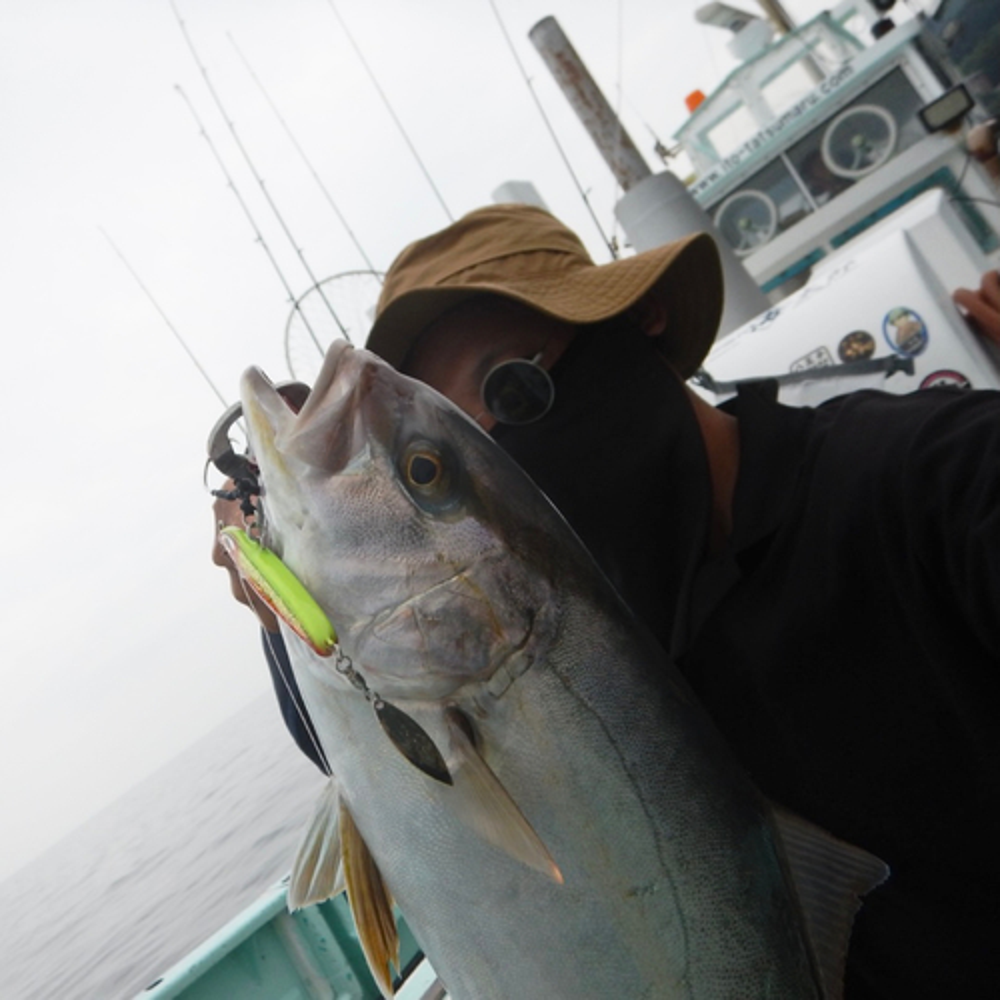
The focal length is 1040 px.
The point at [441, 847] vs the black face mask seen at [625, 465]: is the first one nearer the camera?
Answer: yes
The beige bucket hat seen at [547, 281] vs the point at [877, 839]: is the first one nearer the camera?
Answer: no
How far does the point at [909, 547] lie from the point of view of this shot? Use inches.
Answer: about 26.4 in
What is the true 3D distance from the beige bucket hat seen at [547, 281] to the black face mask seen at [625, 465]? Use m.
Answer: about 0.169 m
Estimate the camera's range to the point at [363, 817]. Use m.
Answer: about 0.606 m
